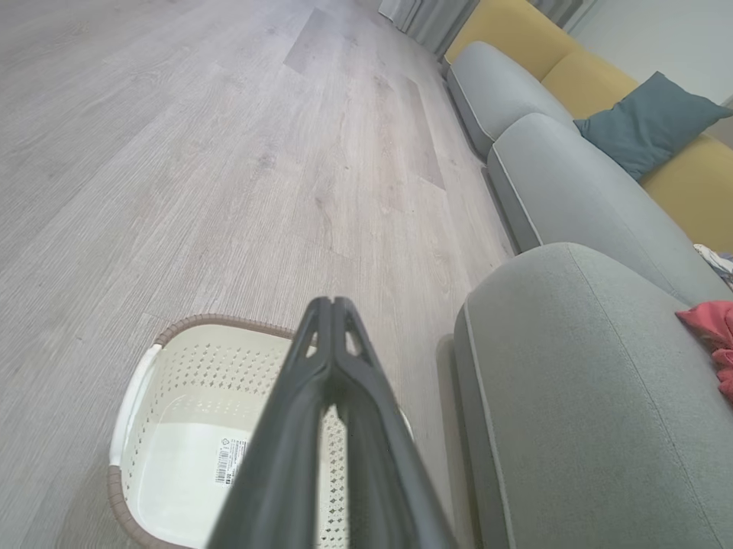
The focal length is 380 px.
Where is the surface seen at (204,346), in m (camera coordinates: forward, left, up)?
(0.428, 0.190, -0.084)

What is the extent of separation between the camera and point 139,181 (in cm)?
67.3

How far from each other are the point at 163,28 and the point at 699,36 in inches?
111.49

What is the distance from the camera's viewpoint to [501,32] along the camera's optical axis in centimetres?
257.3

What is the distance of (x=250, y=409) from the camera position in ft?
1.699

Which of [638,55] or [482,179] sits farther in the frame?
[638,55]

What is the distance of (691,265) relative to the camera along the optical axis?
102.4 cm

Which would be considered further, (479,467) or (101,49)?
(101,49)

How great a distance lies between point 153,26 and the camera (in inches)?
41.49

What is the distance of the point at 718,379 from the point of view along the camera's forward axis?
19.93 inches

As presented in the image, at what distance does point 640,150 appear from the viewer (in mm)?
1628

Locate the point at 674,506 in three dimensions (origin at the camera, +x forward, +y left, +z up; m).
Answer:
(0.376, -0.303, -0.229)

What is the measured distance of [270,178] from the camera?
2.935ft

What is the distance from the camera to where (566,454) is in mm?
472

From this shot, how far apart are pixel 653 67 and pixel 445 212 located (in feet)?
6.992

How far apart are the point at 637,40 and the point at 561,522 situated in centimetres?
323.8

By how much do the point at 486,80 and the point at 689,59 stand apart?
1218mm

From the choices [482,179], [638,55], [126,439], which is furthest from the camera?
[638,55]

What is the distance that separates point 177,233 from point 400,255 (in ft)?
1.790

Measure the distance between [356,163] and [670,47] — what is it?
242.0cm

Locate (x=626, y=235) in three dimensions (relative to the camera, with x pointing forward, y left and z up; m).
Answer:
(1.035, -0.697, 0.106)

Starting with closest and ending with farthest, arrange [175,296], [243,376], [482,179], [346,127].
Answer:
[243,376]
[175,296]
[346,127]
[482,179]

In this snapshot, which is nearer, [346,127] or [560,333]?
[560,333]
